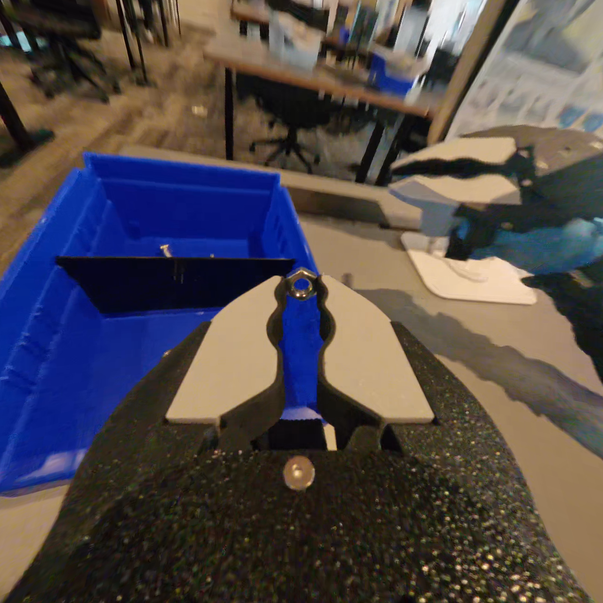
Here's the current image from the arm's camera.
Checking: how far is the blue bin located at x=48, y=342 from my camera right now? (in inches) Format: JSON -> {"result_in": 7.4}
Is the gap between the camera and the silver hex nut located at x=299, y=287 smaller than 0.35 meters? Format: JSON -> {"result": true}
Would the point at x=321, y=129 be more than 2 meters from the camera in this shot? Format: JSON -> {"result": true}
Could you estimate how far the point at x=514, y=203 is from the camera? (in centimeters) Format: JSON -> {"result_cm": 18.2}
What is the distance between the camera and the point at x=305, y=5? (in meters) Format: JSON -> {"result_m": 1.709}
